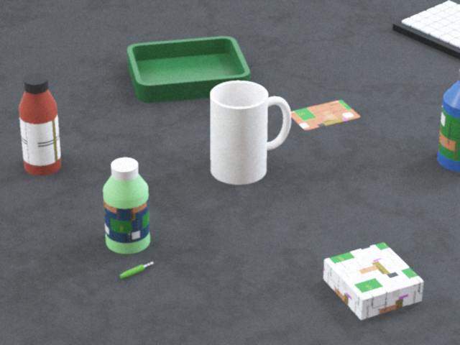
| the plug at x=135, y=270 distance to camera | 1.51 m |
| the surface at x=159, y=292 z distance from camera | 1.49 m |
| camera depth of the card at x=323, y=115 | 1.83 m |
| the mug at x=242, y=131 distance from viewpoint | 1.64 m |
